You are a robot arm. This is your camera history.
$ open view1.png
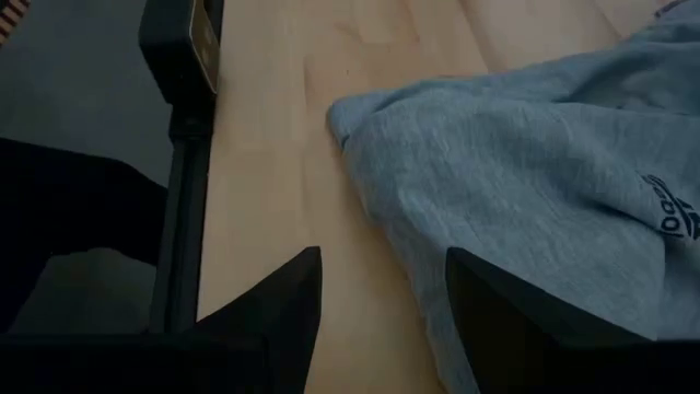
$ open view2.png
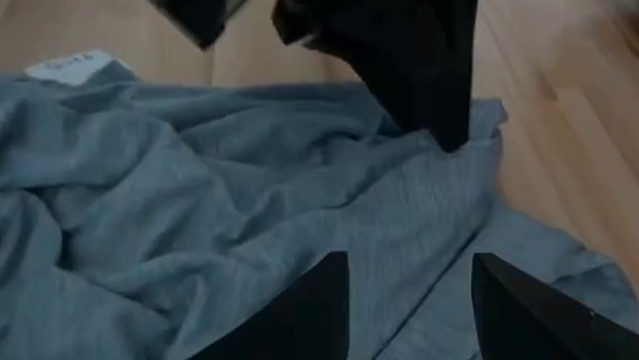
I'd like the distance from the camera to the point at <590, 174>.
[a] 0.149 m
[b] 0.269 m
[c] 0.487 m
b
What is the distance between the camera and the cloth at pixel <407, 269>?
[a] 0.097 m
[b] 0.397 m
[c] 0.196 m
c
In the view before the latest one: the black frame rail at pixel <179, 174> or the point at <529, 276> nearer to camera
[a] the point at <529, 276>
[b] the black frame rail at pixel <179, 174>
a
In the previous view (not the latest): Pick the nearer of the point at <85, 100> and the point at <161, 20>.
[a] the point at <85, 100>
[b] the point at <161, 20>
b
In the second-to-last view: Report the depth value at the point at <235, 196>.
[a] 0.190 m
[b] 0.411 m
a
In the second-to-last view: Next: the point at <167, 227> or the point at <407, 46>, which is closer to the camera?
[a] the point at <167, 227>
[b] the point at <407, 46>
a
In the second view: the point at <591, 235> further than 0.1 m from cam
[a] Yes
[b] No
a
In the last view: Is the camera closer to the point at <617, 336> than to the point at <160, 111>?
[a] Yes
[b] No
a
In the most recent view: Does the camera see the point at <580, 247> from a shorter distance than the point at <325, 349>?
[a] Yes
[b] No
b
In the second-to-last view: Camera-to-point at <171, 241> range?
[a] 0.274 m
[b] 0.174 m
b
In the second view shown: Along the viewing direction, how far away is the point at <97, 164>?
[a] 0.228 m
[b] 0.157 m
a
